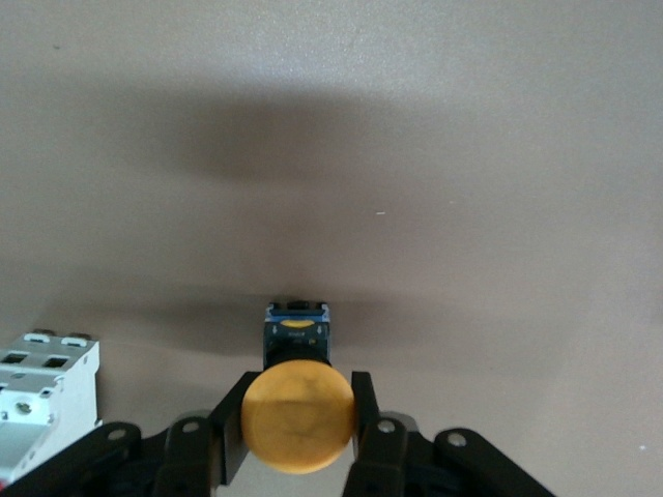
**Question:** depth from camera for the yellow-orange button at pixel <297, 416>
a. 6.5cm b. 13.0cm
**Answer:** b

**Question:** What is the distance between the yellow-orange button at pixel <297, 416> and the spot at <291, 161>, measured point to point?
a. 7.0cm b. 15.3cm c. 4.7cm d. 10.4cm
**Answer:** d

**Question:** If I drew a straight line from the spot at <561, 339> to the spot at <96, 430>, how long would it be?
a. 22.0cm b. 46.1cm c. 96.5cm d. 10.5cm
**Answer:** a

